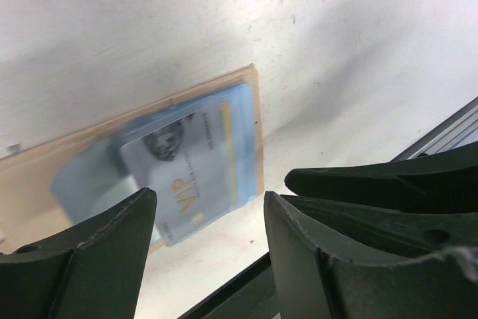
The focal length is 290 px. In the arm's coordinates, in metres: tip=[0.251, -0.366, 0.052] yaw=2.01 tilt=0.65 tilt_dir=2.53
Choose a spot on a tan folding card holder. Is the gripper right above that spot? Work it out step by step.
Tan folding card holder: at (5, 186)
Where the gripper would land: (178, 164)
Error right in the image: about -0.085 m
Error up in the image: about 0.014 m (as if seen from straight overhead; perspective puts the point's pixel below the landing spot)
Image right, in the arm's axes = (cos(yaw), sin(yaw)) = (cos(2.01), sin(2.01)) = (-0.425, 0.905)
Image up, in the arm's axes = (-sin(yaw), cos(yaw)) = (-0.905, -0.425)
Move = error right * image right + error up * image up = -0.085 * (-0.425, 0.905) + 0.014 * (-0.905, -0.425) = (0.023, -0.083) m
Target = tip + move = (0.251, -0.366) + (0.023, -0.083) = (0.274, -0.449) m
Distance to move = sqrt(0.023^2 + (-0.083)^2) = 0.086 m
Lined up (within 0.02 m)? 0.086 >= 0.02, so no
